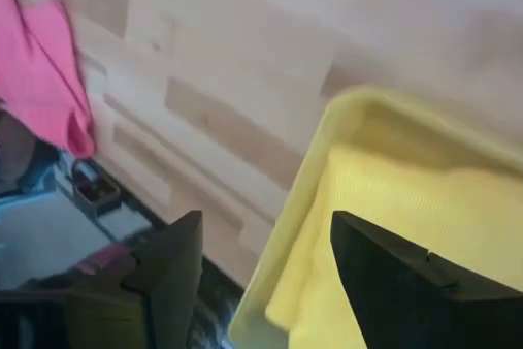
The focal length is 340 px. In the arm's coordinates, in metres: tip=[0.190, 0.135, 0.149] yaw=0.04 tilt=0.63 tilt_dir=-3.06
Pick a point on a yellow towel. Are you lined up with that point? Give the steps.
Yellow towel: at (468, 213)
Going straight down, the gripper lands at: (388, 121)
Error right in the picture ~ 0.057 m
Error up in the picture ~ -0.040 m
Picture right, in the arm's axes = (cos(yaw), sin(yaw)) = (cos(0.04), sin(0.04)) = (0.999, 0.040)
Picture up, in the arm's axes = (-sin(yaw), cos(yaw)) = (-0.040, 0.999)
Move = error right * picture right + error up * picture up = 0.057 * (0.999, 0.040) + (-0.040) * (-0.040, 0.999) = (0.059, -0.038) m
Goal = tip + move = (0.190, 0.135) + (0.059, -0.038) = (0.249, 0.097) m
Distance to move = sqrt(0.059**2 + (-0.038)**2) = 0.070 m
Lined up (within 0.02 m)? 0.070 >= 0.02, so no
